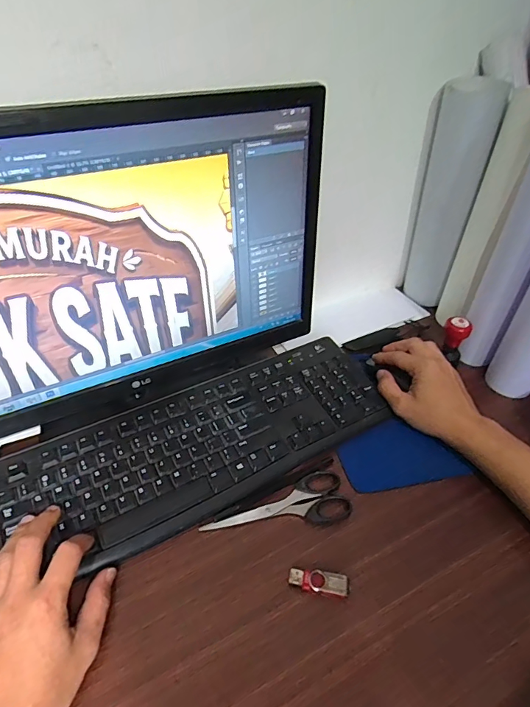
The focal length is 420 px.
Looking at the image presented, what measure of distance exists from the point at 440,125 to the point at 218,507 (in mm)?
549

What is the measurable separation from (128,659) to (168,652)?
1.24 inches

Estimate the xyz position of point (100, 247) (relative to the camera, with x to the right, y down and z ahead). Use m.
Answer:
(-0.141, -0.091, 0.363)

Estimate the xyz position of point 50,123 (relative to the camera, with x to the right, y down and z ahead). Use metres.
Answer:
(-0.153, -0.164, 0.301)

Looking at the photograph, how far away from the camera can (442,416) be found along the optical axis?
48.1 cm

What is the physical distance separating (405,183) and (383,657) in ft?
1.96

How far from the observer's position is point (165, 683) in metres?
0.33

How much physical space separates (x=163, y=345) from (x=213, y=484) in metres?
0.15

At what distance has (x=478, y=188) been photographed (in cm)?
56.8

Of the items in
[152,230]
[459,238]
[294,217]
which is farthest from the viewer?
[459,238]

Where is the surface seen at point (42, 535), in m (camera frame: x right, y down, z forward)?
(-0.184, 0.151, 0.350)

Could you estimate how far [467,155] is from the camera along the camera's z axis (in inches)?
21.60

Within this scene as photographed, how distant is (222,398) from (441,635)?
31.9 cm

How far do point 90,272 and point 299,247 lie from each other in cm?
21.6

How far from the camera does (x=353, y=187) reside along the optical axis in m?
0.73

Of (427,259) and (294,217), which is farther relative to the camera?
(427,259)

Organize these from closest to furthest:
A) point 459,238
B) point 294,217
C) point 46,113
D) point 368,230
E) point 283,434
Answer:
point 46,113 → point 294,217 → point 283,434 → point 459,238 → point 368,230

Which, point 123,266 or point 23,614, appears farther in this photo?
point 123,266

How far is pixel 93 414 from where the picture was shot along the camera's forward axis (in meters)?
0.52

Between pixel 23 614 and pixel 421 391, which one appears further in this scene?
pixel 421 391

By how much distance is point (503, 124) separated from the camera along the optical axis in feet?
1.67

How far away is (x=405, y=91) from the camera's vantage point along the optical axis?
589mm

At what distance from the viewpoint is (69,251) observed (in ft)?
1.15
